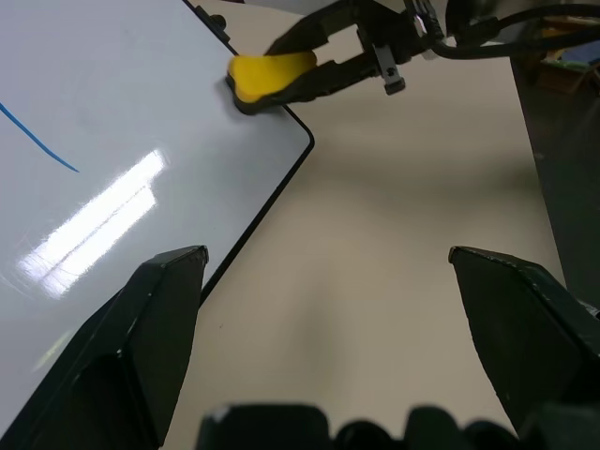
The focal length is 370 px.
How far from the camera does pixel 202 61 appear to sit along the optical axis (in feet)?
0.83

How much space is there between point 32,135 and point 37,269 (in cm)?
6.3

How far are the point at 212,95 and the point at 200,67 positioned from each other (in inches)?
0.91

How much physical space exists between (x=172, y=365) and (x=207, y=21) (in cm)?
27.3

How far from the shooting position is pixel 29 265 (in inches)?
5.80

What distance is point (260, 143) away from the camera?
10.07 inches

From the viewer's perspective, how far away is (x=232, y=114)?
0.25m

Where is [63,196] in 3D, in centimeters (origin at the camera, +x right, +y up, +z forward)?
(-10.6, 1.4, 16.5)

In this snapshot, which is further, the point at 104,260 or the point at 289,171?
the point at 289,171

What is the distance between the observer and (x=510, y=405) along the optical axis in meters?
0.07

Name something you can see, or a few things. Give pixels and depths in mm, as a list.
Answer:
- eraser [270, 75]: 255 mm

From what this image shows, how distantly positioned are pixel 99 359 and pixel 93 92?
182 millimetres

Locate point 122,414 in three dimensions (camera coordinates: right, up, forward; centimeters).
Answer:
(-3.0, -3.2, 6.3)

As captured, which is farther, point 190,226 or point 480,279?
point 190,226

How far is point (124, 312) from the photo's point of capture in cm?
6.4

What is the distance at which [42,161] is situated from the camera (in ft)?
0.54

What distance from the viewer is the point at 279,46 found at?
10.22 inches

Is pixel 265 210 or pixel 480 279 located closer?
pixel 480 279
